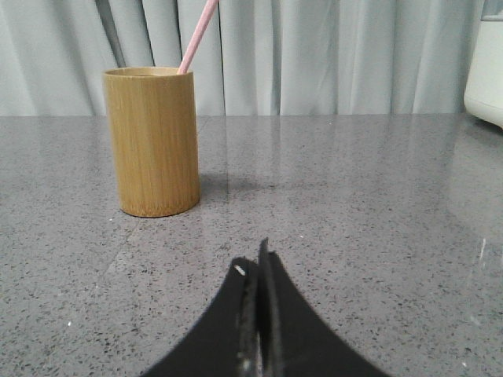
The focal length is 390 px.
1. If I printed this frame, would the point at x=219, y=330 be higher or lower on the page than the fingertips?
Lower.
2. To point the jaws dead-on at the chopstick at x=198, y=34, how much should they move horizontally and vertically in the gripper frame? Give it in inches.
Left 1.9 in, up 2.8 in.
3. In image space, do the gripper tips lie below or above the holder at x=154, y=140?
Below.
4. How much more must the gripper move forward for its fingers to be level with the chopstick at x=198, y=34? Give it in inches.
9.9 in.
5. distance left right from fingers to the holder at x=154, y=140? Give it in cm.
Left 8.7 cm.
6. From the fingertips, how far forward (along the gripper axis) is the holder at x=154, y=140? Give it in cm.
22.9 cm.
